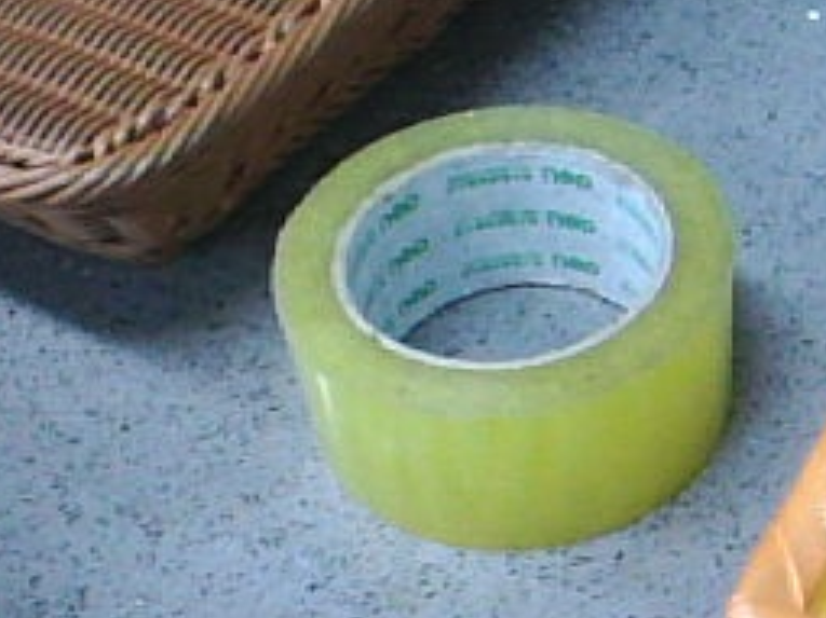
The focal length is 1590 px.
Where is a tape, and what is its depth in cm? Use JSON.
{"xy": [558, 444], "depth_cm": 35.6}
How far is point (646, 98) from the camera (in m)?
0.496
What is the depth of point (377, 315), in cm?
41.4
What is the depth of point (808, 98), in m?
0.491
